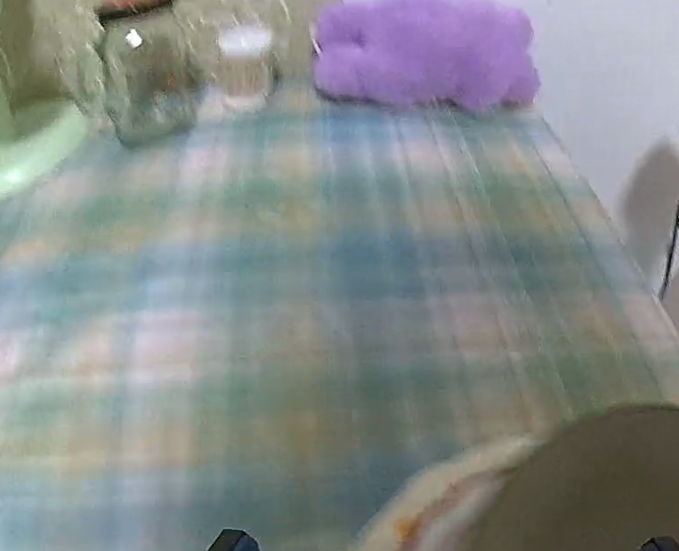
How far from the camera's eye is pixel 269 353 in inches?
12.36

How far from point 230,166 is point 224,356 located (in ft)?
0.665

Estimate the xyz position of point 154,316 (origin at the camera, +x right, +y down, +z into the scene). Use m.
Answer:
(-0.119, 0.022, 0.336)

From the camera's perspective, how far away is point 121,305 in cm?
34.4

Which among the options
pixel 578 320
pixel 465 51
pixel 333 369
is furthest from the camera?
pixel 465 51

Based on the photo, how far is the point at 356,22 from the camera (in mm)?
513

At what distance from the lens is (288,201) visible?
1.376ft

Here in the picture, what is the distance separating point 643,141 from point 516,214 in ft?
1.361

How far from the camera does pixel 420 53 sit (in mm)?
498

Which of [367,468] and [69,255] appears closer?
[367,468]

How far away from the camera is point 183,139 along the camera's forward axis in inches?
19.53

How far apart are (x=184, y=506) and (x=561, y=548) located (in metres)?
0.193

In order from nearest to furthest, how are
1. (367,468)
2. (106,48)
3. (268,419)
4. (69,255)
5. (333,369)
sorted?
(367,468)
(268,419)
(333,369)
(69,255)
(106,48)

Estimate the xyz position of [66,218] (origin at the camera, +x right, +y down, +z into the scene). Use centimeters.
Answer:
(-22.8, -5.7, 41.7)

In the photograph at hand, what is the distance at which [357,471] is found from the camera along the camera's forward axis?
25.9 cm

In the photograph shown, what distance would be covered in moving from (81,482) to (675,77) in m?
0.771

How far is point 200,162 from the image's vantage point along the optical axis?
18.32 inches

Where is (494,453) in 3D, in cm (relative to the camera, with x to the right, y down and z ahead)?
(6.7, 7.7, 22.2)

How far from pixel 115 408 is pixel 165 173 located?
23.2cm

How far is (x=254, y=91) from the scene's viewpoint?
1.725 feet

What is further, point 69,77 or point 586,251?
point 69,77

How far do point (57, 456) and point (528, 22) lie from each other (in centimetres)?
57.0
